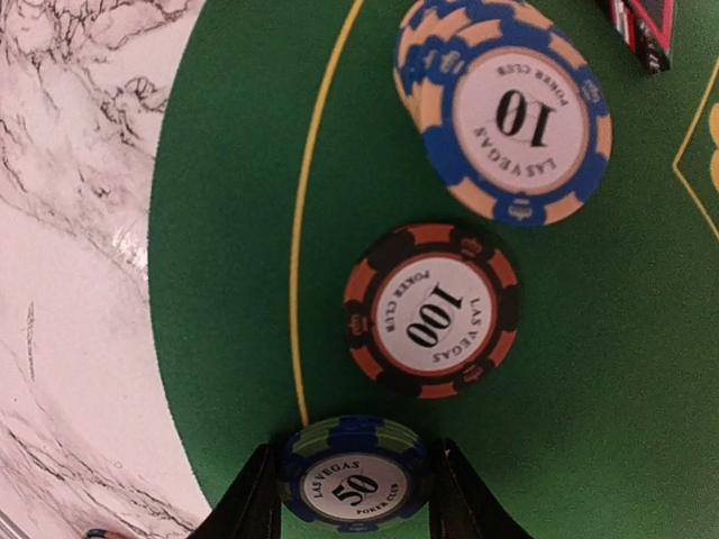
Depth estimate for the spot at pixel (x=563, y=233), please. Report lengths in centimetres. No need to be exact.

~9 cm

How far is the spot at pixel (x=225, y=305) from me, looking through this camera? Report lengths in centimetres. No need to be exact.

~9 cm

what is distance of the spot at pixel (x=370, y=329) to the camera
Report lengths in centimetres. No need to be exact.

~8 cm

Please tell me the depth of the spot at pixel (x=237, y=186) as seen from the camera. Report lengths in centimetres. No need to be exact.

~8 cm

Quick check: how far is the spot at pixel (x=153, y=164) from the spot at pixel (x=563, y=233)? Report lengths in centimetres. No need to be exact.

~10 cm

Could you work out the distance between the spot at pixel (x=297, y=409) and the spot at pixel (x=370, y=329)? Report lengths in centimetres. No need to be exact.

~3 cm

